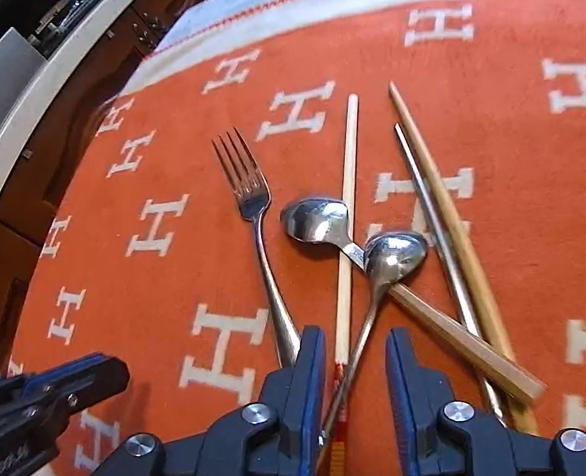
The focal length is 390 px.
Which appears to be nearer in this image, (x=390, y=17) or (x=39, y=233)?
(x=390, y=17)

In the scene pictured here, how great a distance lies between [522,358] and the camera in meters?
0.114

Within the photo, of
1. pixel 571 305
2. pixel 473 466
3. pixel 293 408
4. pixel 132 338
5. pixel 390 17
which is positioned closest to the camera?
pixel 473 466

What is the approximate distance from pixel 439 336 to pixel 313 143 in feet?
0.420

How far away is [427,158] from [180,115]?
0.224 meters

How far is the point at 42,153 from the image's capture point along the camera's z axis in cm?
42.7

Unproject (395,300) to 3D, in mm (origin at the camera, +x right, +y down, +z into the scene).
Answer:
(41, 25, 149)

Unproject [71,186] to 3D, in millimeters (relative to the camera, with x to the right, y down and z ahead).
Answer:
(-246, -56, 369)

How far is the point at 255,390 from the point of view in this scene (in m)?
0.160

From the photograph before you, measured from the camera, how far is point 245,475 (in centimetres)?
6.3

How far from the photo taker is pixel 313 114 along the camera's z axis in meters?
0.226

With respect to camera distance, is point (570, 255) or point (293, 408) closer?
point (293, 408)

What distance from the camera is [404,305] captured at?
14.0 centimetres

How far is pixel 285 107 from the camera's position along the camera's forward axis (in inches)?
9.52

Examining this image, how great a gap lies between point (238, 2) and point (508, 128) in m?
0.387

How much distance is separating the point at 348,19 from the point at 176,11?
527 mm

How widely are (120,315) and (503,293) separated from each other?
0.719ft

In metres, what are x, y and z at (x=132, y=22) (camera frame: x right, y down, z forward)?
(-0.287, -0.361, 0.538)

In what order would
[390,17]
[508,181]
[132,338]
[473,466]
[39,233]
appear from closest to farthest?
[473,466]
[508,181]
[132,338]
[390,17]
[39,233]

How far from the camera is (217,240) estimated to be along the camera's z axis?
21.4cm

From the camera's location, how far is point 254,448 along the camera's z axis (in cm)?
7.3

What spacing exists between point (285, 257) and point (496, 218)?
99 mm

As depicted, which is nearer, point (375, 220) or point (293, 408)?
point (293, 408)
